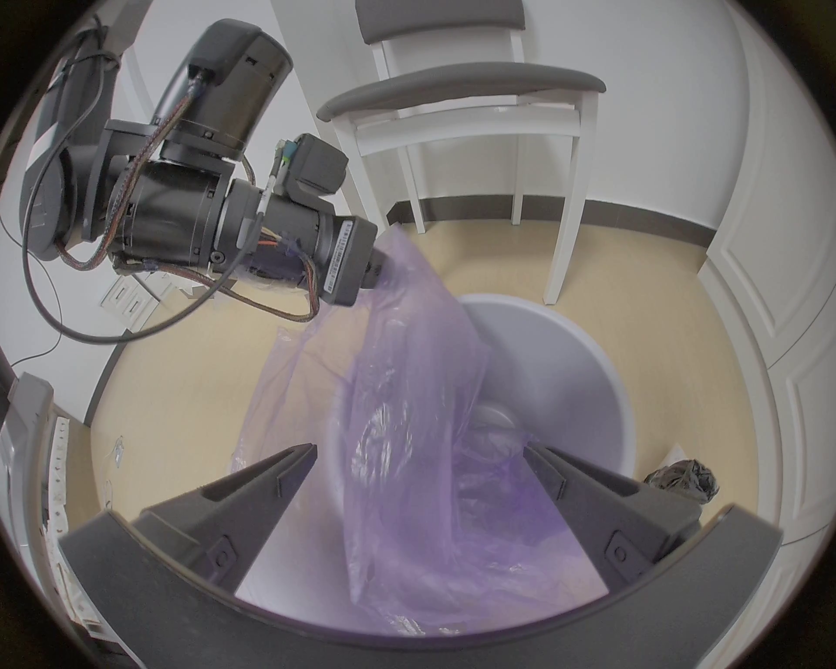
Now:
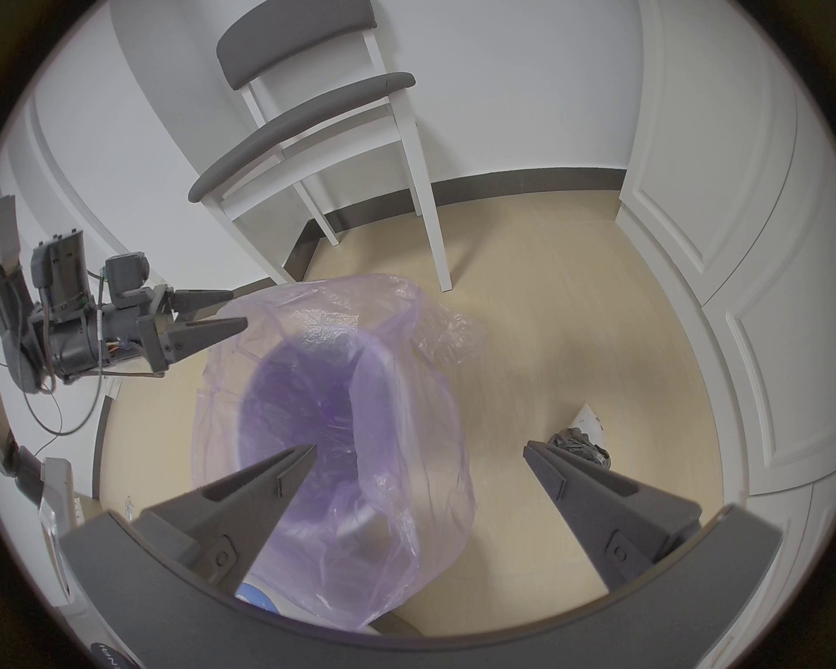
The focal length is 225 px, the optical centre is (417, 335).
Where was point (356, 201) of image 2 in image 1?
[453, 194]
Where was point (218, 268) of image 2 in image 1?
hidden
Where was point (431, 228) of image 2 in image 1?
[568, 233]
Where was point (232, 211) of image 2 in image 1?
[364, 146]
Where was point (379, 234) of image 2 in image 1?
[472, 232]
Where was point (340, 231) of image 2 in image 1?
[427, 221]
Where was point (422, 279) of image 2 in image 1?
[521, 286]
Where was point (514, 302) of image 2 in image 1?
[615, 331]
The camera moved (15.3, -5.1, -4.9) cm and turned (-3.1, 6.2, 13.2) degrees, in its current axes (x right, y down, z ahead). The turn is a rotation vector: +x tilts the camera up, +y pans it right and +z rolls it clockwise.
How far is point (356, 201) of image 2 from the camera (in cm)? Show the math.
Match in image 1: (453, 194)
Lens distortion: too large to triangulate
Depth ≈ 72.1 cm
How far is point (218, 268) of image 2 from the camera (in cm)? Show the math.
Match in image 1: hidden, so can't triangulate
Depth ≈ 59.0 cm
